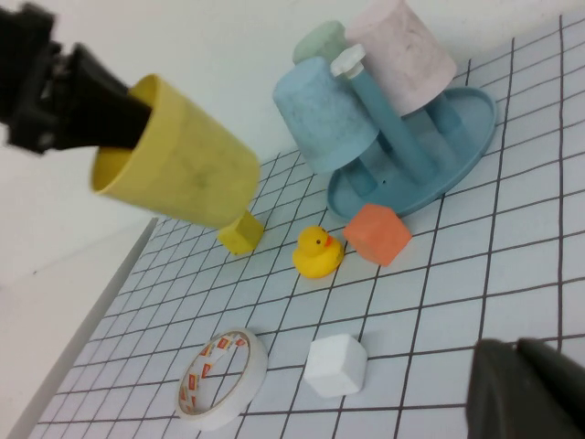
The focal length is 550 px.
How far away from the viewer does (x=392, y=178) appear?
0.515 m

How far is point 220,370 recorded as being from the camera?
0.489 m

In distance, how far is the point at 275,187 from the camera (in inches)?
28.28

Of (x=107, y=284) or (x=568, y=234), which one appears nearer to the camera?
(x=568, y=234)

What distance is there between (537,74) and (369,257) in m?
0.222

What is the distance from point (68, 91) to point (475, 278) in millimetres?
287

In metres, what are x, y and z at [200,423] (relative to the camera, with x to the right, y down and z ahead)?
(-0.068, 0.157, 0.442)

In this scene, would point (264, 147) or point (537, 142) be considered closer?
point (537, 142)

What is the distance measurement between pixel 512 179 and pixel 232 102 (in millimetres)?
471

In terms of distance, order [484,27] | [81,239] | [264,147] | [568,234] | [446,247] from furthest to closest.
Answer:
1. [81,239]
2. [264,147]
3. [484,27]
4. [446,247]
5. [568,234]

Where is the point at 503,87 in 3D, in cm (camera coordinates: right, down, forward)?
(19.8, -12.7, 50.8)

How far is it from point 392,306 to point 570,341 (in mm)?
130

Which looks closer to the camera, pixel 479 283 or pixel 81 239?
pixel 479 283

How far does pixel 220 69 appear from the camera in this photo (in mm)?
755

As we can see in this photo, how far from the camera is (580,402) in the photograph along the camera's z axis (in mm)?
87

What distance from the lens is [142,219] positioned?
105.1cm

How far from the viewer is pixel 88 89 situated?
34.3cm

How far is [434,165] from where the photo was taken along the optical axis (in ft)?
1.559

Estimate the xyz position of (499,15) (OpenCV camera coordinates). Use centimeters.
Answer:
(21.0, -20.8, 54.8)

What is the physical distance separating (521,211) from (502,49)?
9.47 inches

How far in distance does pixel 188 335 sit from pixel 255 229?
0.142 m

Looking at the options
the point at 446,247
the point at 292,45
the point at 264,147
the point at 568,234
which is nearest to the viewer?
the point at 568,234

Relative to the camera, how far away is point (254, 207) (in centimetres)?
71.9
